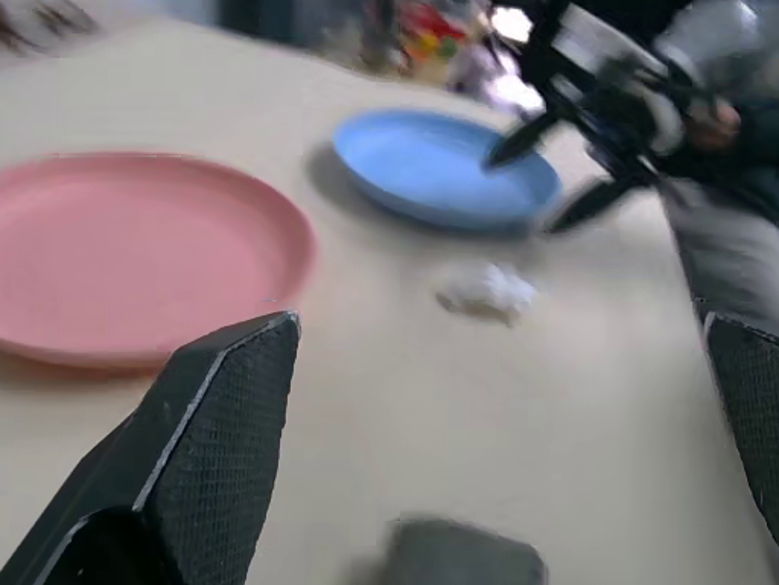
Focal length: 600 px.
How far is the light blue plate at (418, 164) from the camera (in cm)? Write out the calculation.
True size ≈ 18.2 cm
Edges: (334, 143), (556, 199)
Apparent size = √((556 - 334)² + (199 - 143)²) = 229 px
Depth = focal length × true size / apparent size = 600 × 18.2 / 229 = 47.7 cm
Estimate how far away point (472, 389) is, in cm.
30.6
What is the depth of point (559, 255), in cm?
43.1
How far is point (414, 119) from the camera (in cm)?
56.8
